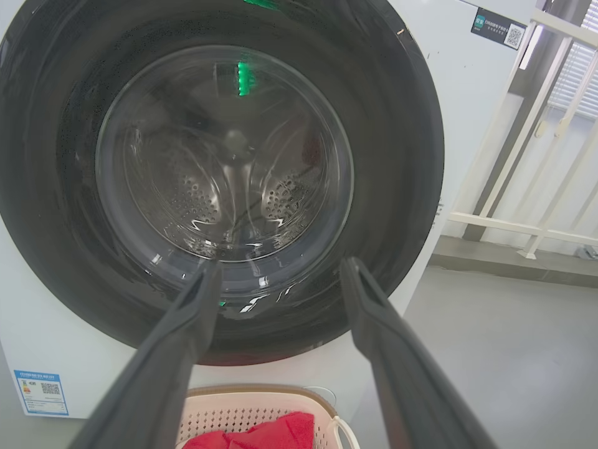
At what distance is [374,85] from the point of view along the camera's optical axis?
1.006 feet

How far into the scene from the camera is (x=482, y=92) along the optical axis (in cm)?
36.7

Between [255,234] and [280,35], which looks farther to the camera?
[255,234]

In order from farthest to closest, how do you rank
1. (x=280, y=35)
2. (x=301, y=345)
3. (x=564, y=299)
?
(x=564, y=299) > (x=301, y=345) > (x=280, y=35)

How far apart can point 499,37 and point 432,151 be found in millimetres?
156

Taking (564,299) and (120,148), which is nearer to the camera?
(120,148)

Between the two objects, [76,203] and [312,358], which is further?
[312,358]

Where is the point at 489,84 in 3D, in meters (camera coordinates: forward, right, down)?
(0.366, 0.229, -0.168)

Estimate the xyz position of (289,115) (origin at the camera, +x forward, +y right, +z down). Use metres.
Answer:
(0.349, -0.011, -0.126)

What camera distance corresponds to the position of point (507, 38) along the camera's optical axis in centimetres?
34.4

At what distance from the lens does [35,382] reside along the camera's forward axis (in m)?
0.439

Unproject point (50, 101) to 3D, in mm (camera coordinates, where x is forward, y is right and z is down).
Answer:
(265, -236, -117)

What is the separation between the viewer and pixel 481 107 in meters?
0.376

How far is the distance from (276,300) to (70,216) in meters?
0.271

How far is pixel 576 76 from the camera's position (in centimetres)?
121.9

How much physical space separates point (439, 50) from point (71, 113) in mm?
394

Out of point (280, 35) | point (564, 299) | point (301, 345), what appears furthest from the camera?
point (564, 299)

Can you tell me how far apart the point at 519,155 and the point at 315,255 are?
4.725 ft

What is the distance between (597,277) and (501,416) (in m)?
1.296

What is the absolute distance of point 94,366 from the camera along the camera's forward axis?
1.443ft

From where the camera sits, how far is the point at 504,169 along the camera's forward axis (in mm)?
1435

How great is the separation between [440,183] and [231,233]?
0.276m

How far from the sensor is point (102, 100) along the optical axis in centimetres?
28.7
